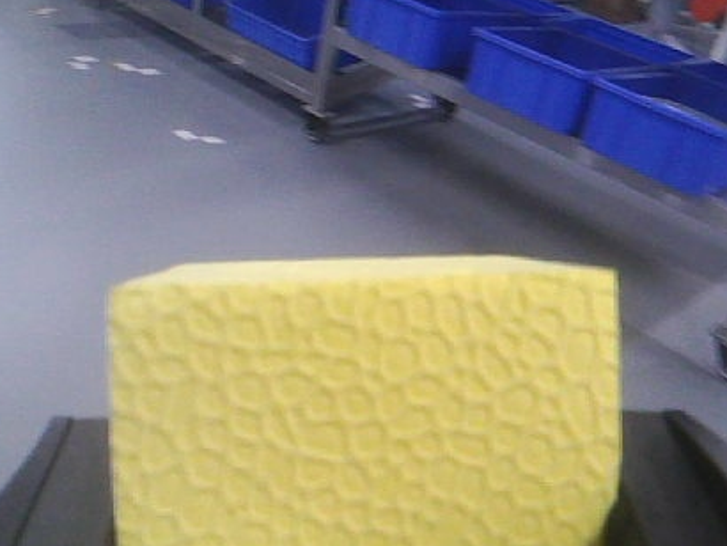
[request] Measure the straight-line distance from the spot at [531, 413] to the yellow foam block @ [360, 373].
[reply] Estimated: 0.02m.
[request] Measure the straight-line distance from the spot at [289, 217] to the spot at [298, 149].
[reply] Estimated: 0.46m.
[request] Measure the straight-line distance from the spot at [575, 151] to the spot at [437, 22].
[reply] Estimated: 0.54m.
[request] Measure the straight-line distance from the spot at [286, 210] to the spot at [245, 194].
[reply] Estimated: 0.13m.
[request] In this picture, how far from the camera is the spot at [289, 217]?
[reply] Estimated at 2.38m.
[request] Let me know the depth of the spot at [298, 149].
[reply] 2.77m from the camera.
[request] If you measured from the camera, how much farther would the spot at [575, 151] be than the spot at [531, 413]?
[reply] 2.06m.
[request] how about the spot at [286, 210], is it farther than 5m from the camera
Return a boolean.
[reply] false
